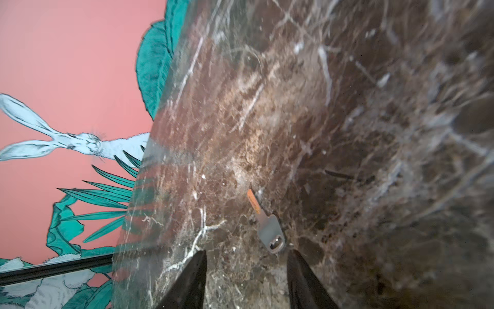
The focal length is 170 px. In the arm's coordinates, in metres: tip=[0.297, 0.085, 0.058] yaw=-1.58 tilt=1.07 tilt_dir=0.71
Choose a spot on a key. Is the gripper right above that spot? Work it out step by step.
Key: pixel (268, 227)
Spot straight below the gripper: (291, 247)
Error right in the picture ≈ -0.017 m
Error up in the picture ≈ 0.012 m
Picture right, in the arm's axes = (cos(yaw), sin(yaw)) = (cos(-1.58), sin(-1.58)) = (-0.009, -1.000)
Picture up, in the arm's axes = (-sin(yaw), cos(yaw)) = (1.000, -0.009)
Move = error right × picture right + error up × picture up = -0.017 × (-0.009, -1.000) + 0.012 × (1.000, -0.009) = (0.012, 0.017) m
Goal = tip + move = (0.297, 0.085) + (0.012, 0.017) = (0.309, 0.102) m
Length of the move = √(0.012² + 0.017²) = 0.021 m
Lined up (within 0.02 m)? 0.021 ≥ 0.02, so no
